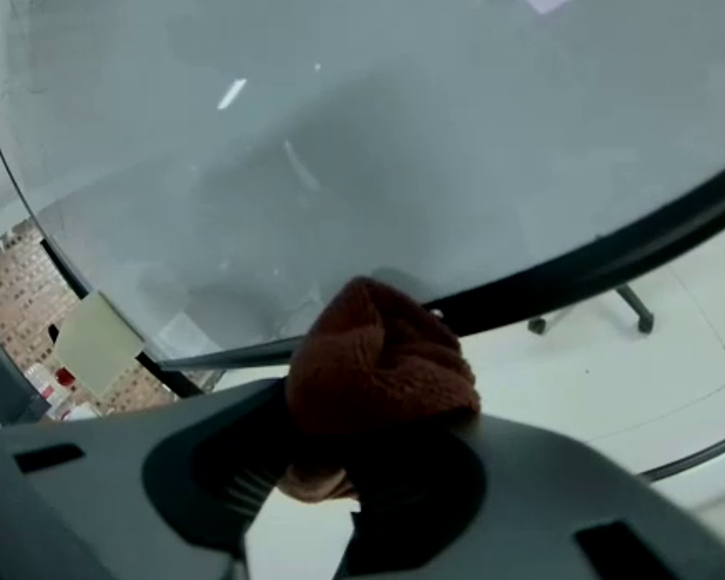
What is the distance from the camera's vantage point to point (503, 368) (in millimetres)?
893

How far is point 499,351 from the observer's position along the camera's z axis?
0.926 meters

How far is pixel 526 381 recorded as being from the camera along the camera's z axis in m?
0.844

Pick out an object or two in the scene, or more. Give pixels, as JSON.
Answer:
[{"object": "reddish-brown knitted cloth", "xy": [379, 369]}]

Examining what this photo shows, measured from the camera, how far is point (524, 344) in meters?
0.900

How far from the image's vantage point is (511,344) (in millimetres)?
920
